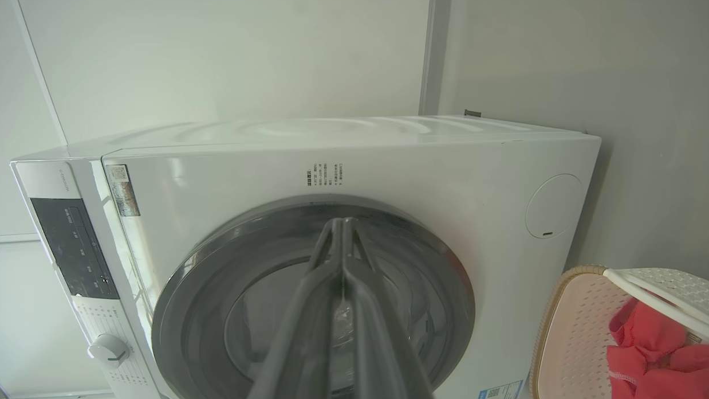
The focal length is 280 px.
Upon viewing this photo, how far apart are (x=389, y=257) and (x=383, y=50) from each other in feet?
2.339

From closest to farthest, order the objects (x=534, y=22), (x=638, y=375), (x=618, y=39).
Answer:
(x=638, y=375) < (x=618, y=39) < (x=534, y=22)

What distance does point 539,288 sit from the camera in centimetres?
49.6

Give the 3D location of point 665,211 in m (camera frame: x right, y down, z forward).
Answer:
(0.417, 0.016, 0.354)

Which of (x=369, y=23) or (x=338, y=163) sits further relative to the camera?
(x=369, y=23)

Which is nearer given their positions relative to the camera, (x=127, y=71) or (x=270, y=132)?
(x=270, y=132)

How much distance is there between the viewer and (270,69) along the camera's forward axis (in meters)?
0.847

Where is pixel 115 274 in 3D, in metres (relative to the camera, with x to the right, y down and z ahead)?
(-0.375, 0.118, 0.422)

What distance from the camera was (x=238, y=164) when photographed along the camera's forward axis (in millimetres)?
356

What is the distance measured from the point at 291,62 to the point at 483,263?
2.480 ft

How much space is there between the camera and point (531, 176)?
0.425 metres

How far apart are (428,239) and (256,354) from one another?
347 millimetres

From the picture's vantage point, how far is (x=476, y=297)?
478 mm

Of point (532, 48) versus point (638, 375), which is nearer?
point (638, 375)

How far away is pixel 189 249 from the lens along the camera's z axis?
37.8 centimetres

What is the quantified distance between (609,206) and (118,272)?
78.4 centimetres

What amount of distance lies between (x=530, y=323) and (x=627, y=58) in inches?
18.32

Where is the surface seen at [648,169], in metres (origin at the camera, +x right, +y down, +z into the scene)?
(0.411, -0.042, 0.376)

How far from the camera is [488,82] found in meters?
0.737

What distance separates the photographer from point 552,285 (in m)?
0.499

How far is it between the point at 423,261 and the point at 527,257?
20.5cm

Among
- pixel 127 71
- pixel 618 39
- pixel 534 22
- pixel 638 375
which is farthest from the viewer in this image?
pixel 127 71

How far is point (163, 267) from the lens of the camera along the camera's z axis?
38.1cm
